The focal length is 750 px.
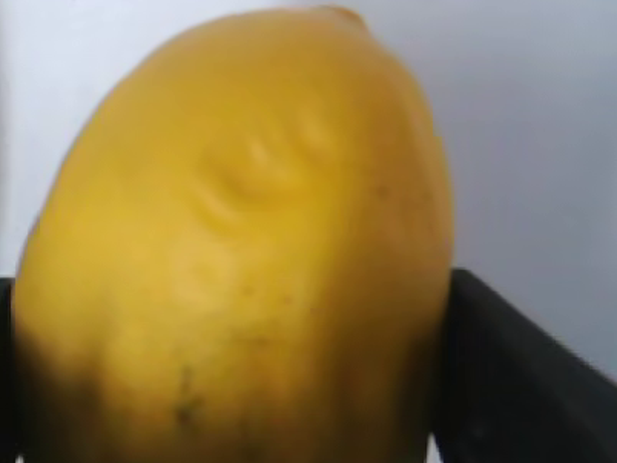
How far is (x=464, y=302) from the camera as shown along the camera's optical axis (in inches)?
4.29

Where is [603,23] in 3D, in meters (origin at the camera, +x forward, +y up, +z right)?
(0.159, 0.043, 0.060)

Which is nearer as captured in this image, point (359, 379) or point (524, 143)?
point (359, 379)

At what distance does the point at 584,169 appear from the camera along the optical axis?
171 mm

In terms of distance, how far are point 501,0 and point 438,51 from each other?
0.62 inches

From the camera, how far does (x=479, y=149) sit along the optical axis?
16.8 cm

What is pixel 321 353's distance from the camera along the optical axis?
0.087 m

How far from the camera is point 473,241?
0.176 m

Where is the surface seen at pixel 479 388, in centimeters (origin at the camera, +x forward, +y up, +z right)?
(10.1, -2.0, 2.2)

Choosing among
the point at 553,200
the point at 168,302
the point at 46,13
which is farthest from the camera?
the point at 553,200

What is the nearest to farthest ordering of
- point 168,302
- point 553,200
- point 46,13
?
point 168,302, point 46,13, point 553,200

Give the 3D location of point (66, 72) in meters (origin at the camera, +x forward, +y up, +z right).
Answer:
(0.156, 0.034, -0.052)

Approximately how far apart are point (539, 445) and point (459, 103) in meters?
0.094

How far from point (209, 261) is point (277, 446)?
0.022 meters

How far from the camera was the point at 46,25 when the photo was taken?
152 millimetres

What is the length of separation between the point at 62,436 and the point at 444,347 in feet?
0.178

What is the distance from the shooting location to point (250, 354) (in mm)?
84

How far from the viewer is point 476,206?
17.3 centimetres

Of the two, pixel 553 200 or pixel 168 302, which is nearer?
pixel 168 302

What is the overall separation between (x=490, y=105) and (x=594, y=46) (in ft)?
0.077

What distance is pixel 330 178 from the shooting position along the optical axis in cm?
8.7

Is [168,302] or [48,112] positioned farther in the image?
[48,112]

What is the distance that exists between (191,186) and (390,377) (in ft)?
0.112
